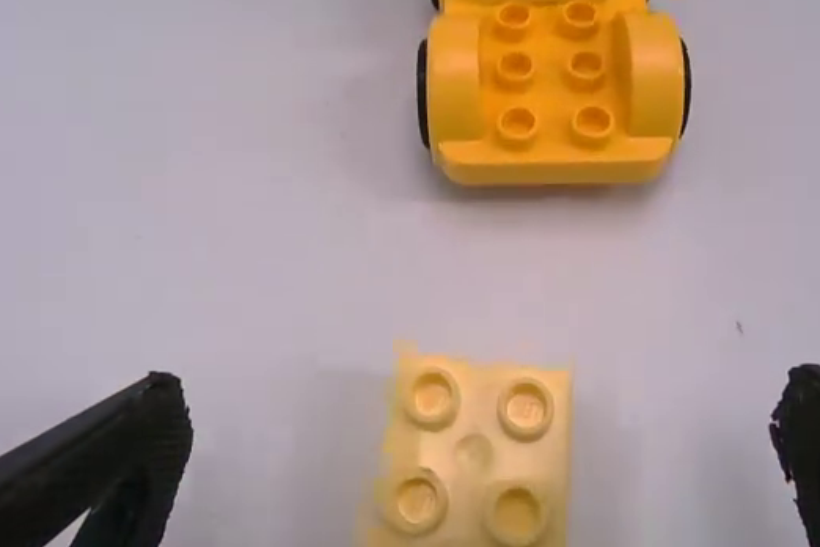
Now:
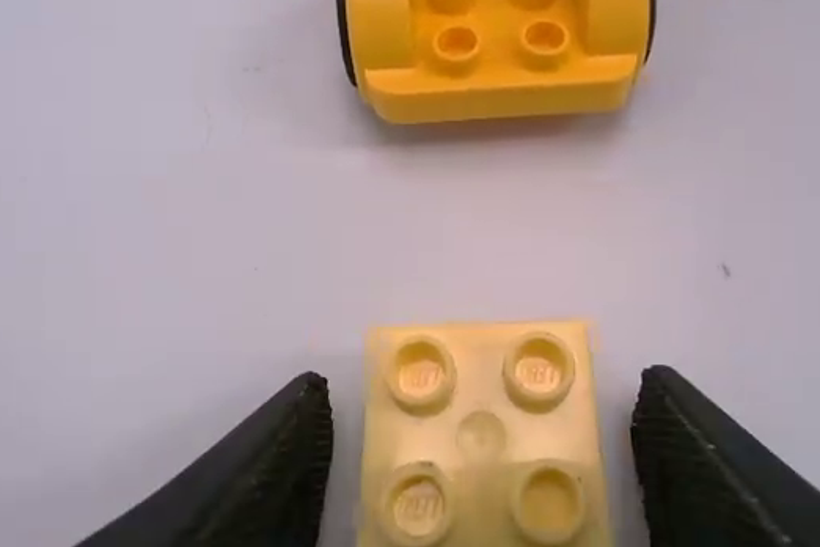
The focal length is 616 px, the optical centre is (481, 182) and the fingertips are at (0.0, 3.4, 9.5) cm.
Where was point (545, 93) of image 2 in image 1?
[591, 168]
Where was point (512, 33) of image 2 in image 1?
[565, 115]
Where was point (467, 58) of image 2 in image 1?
[526, 137]
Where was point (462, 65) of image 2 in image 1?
[521, 142]
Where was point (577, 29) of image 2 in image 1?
[621, 113]
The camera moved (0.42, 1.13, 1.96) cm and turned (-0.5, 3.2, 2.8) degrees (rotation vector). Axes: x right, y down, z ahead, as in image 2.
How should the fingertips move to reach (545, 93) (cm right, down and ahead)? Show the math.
In image 1: (591, 168)
Lens distortion: small
With the camera's turn undone = (591, 168) rotated by (0.5, -3.2, -2.8) degrees = (555, 158)
Disparity in y = 158 − 93 = 65 px
Pixels from centre = 158 − 182 = -24 px
Depth = (focal length × move down − pixels from centre × move ahead) / disparity = (616 × 1.13 − (-24) × 1.96) / 65 = (696.08 − (-47.04)) / 65 = 743.12 / 65 = 11.4 cm
Right of the camera = (x − centre x) × depth / focal length = (545 − 481) × 11.4 / 616 = 1.2 cm
Down from the camera = (y − centre y) × depth / focal length = (93 − 182) × 11.4 / 616 = -1.6 cm
From the fingertips = (right, down, depth) − fingertips = (1.2, -1.6, 11.4) − (0.0, 3.4, 9.5) = (1.2, -5.0, 1.9) cm
Between the fingers? no
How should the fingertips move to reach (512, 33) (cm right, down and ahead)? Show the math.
In image 1: (565, 115)
Lens distortion: small
With the camera's turn undone = (565, 115) rotated by (0.5, -3.2, -2.8) degrees = (527, 107)
Disparity in y = 107 − 33 = 74 px
Pixels from centre = 107 − 182 = -75 px
Depth = (focal length × move down − pixels from centre × move ahead) / disparity = (616 × 1.13 − (-75) × 1.96) / 74 = (696.08 − (-147)) / 74 = 843.08 / 74 = 11.4 cm
Right of the camera = (x − centre x) × depth / focal length = (512 − 481) × 11.4 / 616 = 0.6 cm
Down from the camera = (y − centre y) × depth / focal length = (33 − 182) × 11.4 / 616 = -2.8 cm
From the fingertips = (right, down, depth) − fingertips = (0.6, -2.8, 11.4) − (0.0, 3.4, 9.5) = (0.6, -6.2, 1.9) cm
Between the fingers? no
